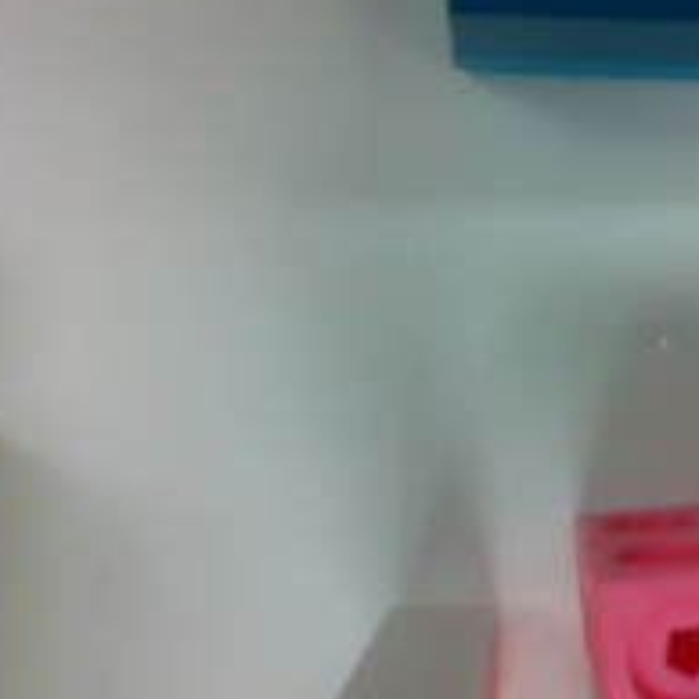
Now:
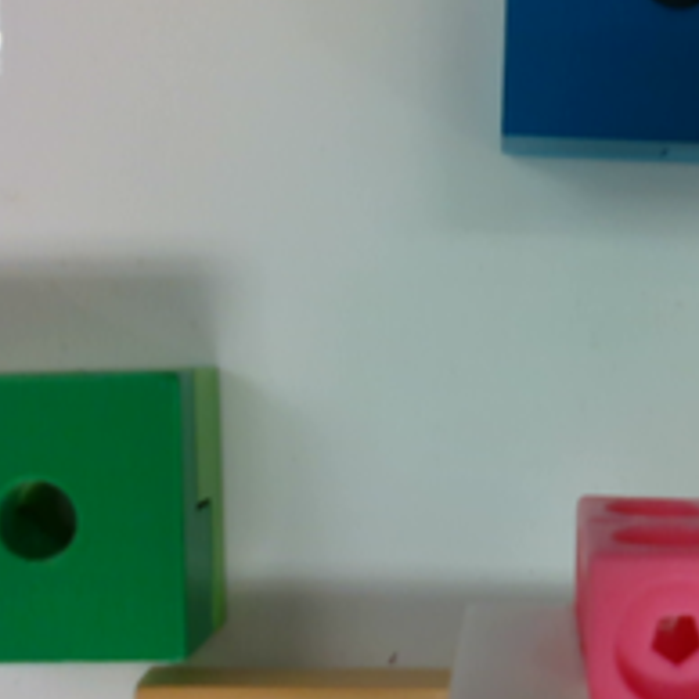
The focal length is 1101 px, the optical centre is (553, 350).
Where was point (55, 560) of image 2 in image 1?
out of view
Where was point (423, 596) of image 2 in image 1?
out of view
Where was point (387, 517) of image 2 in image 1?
[268, 673]
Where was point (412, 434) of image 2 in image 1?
[309, 534]
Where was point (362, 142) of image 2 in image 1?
[217, 48]
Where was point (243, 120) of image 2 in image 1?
[16, 14]
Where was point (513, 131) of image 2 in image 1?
[465, 9]
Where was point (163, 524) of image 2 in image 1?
out of view
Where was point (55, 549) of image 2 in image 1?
out of view
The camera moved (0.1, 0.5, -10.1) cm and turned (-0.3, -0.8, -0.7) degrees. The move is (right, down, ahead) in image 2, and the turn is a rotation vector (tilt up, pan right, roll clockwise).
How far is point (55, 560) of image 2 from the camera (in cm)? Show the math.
Match in image 1: out of view, so can't triangulate
Estimated depth ≈ 22.8 cm
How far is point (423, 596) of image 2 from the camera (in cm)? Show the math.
Match in image 1: out of view, so can't triangulate
Estimated depth ≈ 25.8 cm
